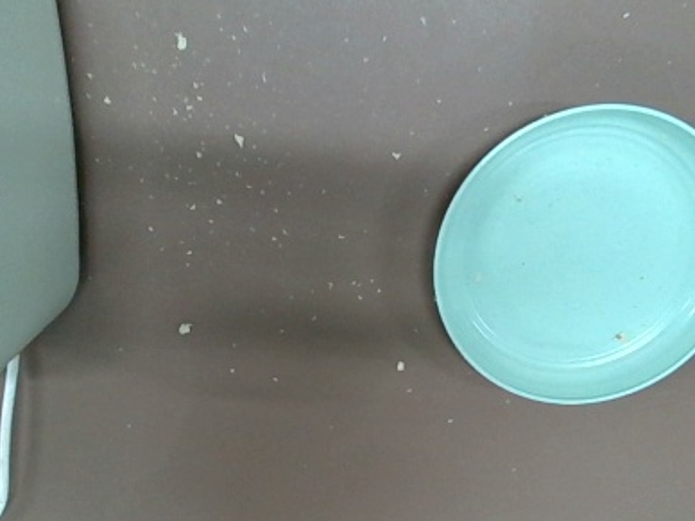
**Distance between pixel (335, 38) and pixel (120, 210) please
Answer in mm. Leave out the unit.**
174

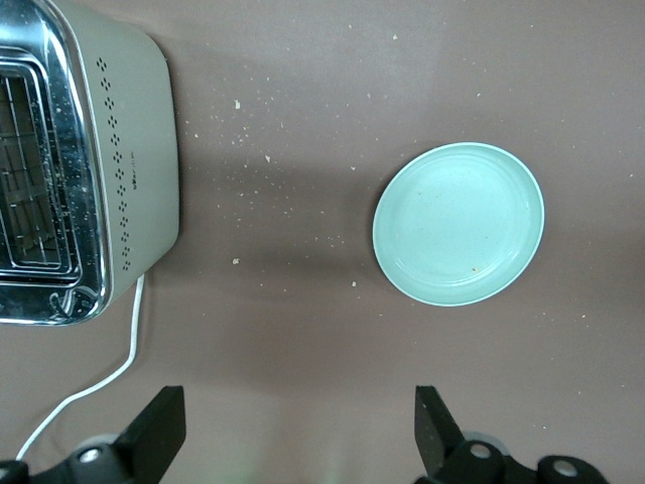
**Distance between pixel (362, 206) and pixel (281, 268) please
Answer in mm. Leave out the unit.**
128

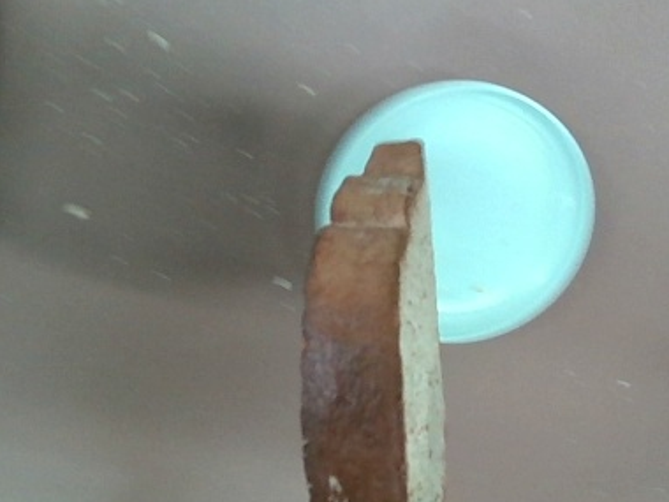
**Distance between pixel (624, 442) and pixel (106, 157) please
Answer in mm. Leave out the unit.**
509

